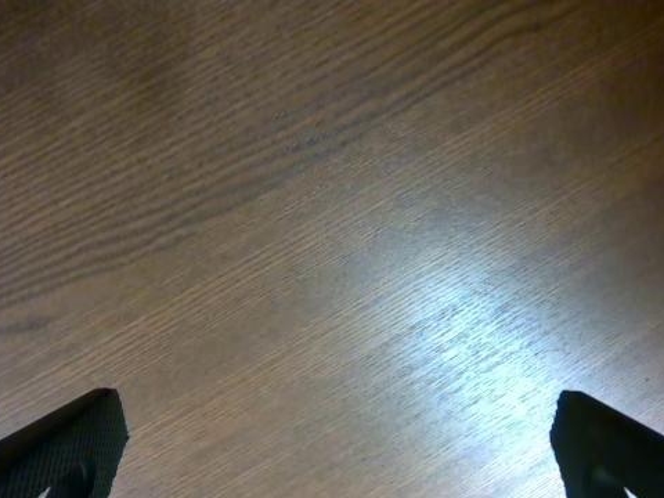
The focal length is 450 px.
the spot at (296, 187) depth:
20.9 centimeters
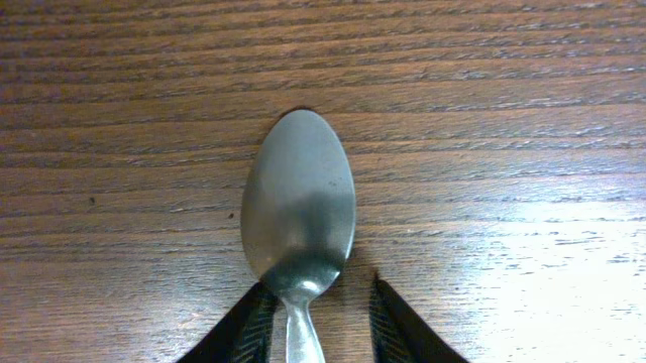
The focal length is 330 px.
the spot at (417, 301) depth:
9.9 centimeters
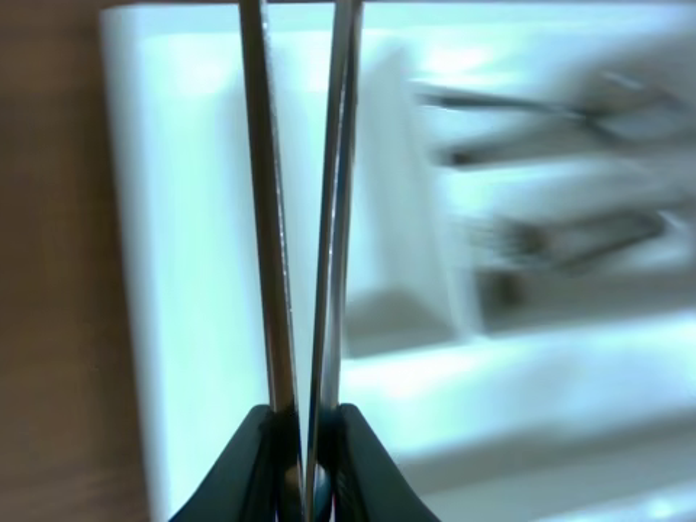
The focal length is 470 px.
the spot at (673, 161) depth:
37.8 centimeters
